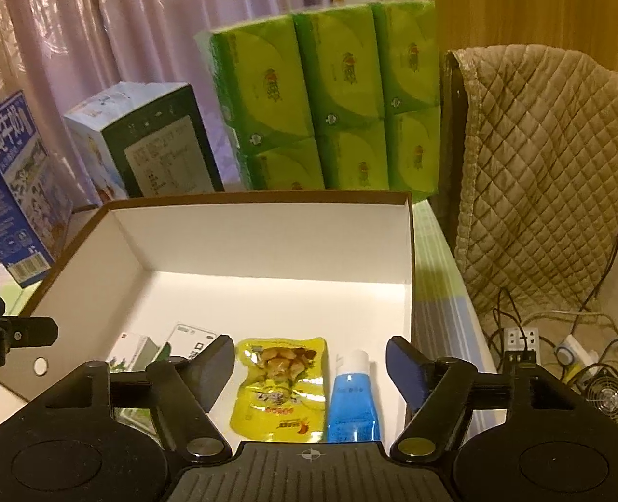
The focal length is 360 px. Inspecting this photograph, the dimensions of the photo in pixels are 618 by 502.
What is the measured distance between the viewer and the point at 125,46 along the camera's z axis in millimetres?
1057

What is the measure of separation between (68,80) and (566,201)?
1679 millimetres

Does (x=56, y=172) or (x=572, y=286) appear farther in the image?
(x=572, y=286)

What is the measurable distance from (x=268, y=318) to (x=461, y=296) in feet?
0.661

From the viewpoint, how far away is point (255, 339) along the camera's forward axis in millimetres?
338

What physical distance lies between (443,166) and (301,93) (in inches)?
10.50

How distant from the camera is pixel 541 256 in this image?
0.581m

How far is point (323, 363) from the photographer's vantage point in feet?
1.015

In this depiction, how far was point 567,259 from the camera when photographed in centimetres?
58.5

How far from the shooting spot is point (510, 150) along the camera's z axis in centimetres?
46.4

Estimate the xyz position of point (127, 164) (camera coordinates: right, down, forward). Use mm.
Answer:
(-207, -99, 366)

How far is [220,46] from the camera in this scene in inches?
11.19

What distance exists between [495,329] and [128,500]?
0.738 meters

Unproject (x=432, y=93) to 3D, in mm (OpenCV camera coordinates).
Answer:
(145, -186, 380)

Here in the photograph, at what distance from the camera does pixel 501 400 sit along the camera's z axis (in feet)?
0.254

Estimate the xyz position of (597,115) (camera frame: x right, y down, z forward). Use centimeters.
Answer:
(47.1, -22.5, 41.8)

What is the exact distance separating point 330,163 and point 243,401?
0.861 feet

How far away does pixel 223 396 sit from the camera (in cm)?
30.3

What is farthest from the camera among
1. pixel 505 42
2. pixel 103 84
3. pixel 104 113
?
pixel 103 84

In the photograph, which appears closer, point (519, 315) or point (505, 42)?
point (505, 42)

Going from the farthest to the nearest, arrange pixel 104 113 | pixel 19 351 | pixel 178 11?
pixel 178 11 > pixel 104 113 > pixel 19 351

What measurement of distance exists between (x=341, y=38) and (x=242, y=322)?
30.6 centimetres

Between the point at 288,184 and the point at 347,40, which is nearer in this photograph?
the point at 347,40
